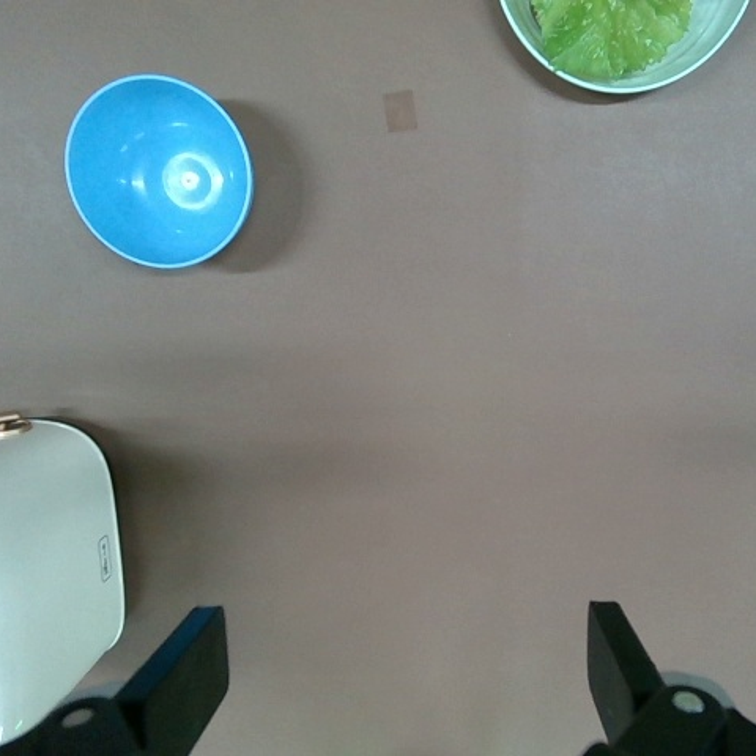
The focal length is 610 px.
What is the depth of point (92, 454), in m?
0.52
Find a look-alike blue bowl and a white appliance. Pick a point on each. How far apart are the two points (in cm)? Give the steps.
Look-alike blue bowl: at (156, 170), depth ≈ 48.4 cm
White appliance: at (25, 585), depth ≈ 43.5 cm
Difference across the image ≈ 32.3 cm
Depth difference = 48.4 - 43.5 = 4.9 cm
Total distance = √(difference across the image² + depth difference²) = √(32.3² + 4.9²) = 32.7 cm
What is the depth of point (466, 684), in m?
0.60
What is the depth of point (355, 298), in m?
0.52
